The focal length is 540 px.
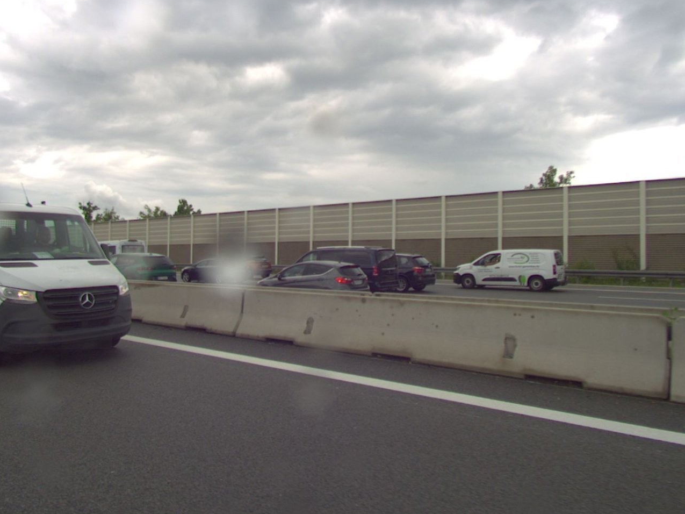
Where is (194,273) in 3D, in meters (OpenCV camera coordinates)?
(-2.79, 0.31, 9.80)

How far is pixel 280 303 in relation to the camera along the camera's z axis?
8.68 meters

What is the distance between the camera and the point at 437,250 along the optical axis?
40.1 meters

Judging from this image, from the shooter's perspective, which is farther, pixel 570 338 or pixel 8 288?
pixel 8 288

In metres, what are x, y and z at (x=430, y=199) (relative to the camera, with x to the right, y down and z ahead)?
(6.38, -4.14, 40.67)

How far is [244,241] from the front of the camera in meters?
51.3

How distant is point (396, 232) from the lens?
4208cm

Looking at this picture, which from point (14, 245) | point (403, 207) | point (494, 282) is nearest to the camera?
point (14, 245)

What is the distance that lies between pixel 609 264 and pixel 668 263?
2820 millimetres

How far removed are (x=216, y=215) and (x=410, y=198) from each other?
71.1 feet

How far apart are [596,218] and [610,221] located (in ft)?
2.55

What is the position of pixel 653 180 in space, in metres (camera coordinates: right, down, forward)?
(17.56, -4.24, 33.08)

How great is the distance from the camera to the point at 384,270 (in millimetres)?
19604

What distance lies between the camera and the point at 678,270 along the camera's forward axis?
32254mm

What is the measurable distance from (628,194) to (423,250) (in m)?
13.1

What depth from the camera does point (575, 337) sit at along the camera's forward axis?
20.5 ft

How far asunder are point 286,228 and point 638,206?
26618mm

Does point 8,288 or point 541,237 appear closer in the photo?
point 8,288

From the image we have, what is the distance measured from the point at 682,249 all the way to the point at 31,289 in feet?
110

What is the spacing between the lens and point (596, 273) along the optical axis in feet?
97.8

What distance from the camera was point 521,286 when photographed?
24.4 m

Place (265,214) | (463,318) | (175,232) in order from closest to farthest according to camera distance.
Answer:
1. (463,318)
2. (265,214)
3. (175,232)

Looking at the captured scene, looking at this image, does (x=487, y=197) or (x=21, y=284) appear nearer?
(x=21, y=284)
